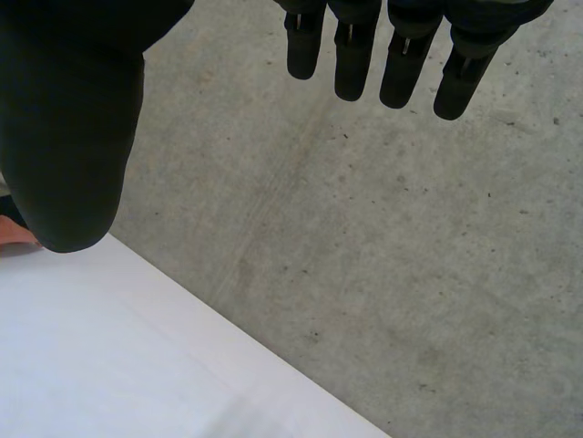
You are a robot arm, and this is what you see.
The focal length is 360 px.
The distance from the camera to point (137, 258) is 30.2 in.
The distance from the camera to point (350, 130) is 26.2 in.
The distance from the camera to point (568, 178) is 22.1 in.
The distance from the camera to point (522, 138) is 23.0 in.
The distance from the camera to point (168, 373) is 18.8 in.
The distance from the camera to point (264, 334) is 27.6 in.
